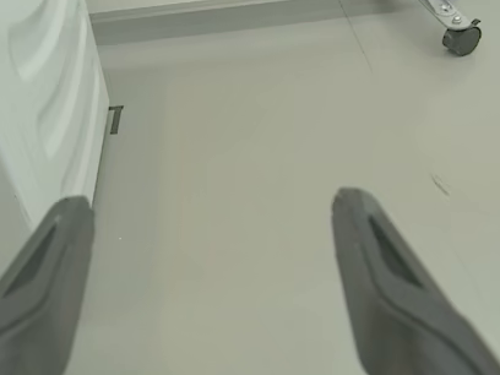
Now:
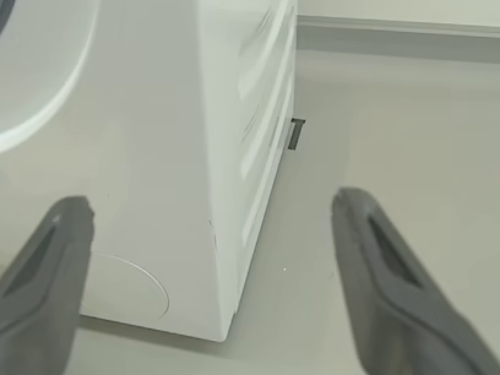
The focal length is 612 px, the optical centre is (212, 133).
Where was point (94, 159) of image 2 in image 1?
out of view
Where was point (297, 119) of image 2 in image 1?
[114, 106]
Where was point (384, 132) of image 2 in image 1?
[196, 102]
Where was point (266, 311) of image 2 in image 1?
[106, 277]
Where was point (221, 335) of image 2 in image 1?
hidden
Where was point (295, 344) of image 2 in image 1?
[135, 298]
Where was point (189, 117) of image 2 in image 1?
out of view
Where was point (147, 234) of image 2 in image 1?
out of view
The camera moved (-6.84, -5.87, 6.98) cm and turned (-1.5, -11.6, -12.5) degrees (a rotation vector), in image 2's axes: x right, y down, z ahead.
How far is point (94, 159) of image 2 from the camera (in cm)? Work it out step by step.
In image 1: out of view, so can't triangulate
Depth ≈ 49.1 cm
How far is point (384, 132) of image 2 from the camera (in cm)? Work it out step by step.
In image 1: (196, 102)
Lens distortion: small
With the camera's turn undone = (196, 102) rotated by (1.5, 11.6, 12.5) degrees = (329, 96)
Disparity in x = 329 - 384 = -55 px
Pixels from centre = 329 - 212 = 117 px
Depth = (focal length * move right - pixels from centre * move ahead) / disparity = (612 * (-6.84) - 117 * 6.98) / (-55) = (-4186.08 - 816.66) / (-55) = -5002.74 / (-55) = 91.0 cm
